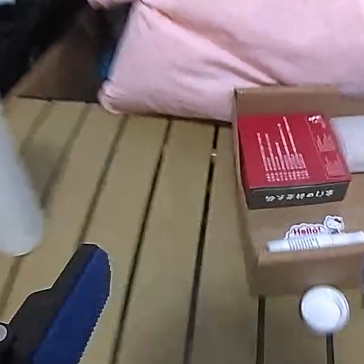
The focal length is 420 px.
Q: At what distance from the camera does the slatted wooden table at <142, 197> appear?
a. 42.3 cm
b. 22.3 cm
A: a
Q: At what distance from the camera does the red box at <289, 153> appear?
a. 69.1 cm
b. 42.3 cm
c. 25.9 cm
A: b
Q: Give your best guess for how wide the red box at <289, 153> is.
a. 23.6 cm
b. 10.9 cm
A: b
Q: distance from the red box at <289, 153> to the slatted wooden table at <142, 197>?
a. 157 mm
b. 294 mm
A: a
